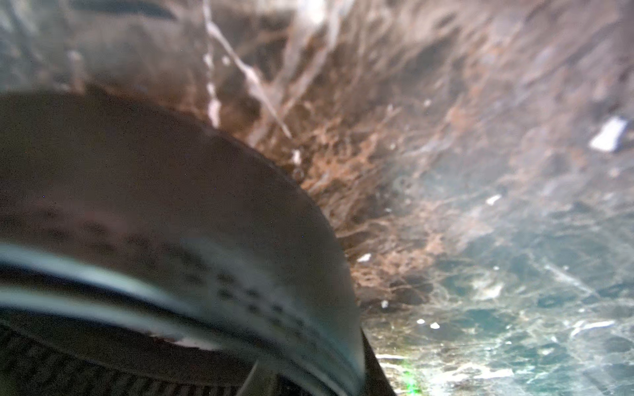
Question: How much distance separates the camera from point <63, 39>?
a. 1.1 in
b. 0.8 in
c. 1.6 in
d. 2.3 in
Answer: c.

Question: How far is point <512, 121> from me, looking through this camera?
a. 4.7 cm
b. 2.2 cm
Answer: a.

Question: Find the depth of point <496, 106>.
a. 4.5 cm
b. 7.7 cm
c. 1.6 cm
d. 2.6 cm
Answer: a.

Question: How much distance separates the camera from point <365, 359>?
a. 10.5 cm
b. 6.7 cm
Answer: b.

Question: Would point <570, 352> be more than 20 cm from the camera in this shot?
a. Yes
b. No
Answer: b.

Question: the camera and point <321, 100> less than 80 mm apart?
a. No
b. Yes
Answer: b.

